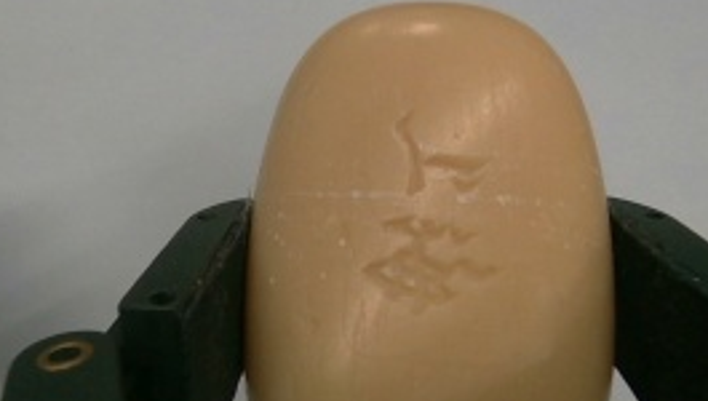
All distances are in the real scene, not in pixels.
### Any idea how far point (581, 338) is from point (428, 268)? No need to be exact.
0.02 m

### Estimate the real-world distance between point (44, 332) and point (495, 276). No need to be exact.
0.15 m

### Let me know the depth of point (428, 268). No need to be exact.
0.08 m

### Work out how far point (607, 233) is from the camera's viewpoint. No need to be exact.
0.09 m

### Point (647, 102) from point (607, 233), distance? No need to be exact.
0.17 m

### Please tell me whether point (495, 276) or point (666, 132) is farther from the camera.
point (666, 132)

